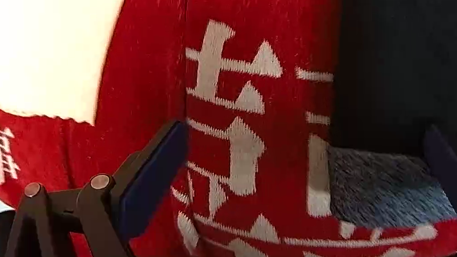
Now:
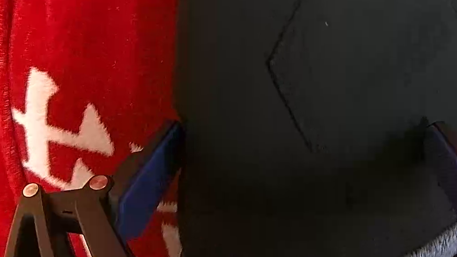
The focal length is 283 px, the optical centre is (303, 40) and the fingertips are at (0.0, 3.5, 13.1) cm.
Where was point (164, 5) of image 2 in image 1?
out of view
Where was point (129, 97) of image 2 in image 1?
[297, 38]
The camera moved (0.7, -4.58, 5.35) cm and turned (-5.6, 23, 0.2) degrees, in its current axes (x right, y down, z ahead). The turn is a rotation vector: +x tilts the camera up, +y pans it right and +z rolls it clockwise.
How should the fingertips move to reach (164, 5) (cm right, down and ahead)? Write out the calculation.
Match in image 1: out of view, so can't triangulate
Depth by eye ≈ 13.4 cm
Right of the camera ≈ -7.2 cm
Down from the camera ≈ -1.9 cm
Offset = (right, down, depth) - fingertips = (-7.2, -1.9, 13.4) - (0.0, 3.5, 13.1) = (-7.2, -5.4, 0.3) cm
Between the fingers? no
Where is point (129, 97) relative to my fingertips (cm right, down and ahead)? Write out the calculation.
Match in image 1: (297, 38)
Lens distortion: too large to triangulate
Depth by eye ≈ 11.2 cm
Right of the camera ≈ -8.1 cm
Down from the camera ≈ 2.7 cm
Offset = (right, down, depth) - fingertips = (-8.1, 2.7, 11.2) - (0.0, 3.5, 13.1) = (-8.1, -0.8, -1.9) cm
Between the fingers? no
